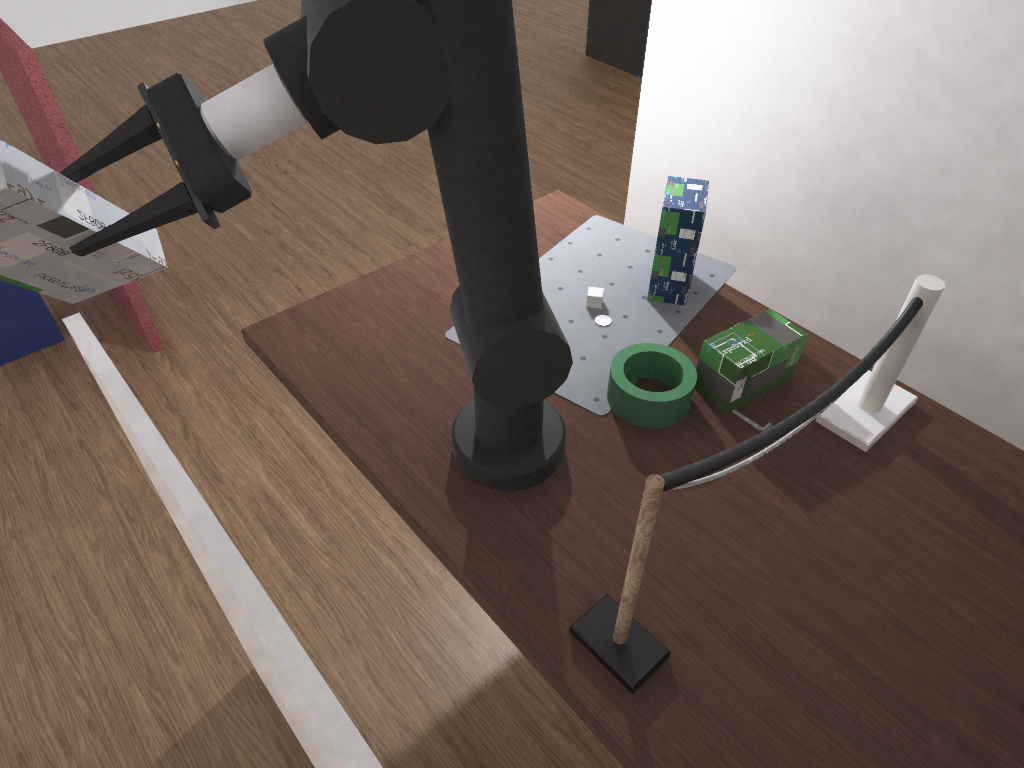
[request] How far is the block located at [595, 297] from me, looking through this camera? Report lengths in inches. Just the number.
[reply] 41.8
[request] Under 20 inches from the camera, pixel [799, 740]?
[reply] No
[request] is pixel [686, 497] nearer to camera compared to the box located at [678, 239]
[reply] Yes
[request] distance from camera to pixel [712, 342]? Report lengths in inches. Just the number.
[reply] 35.5
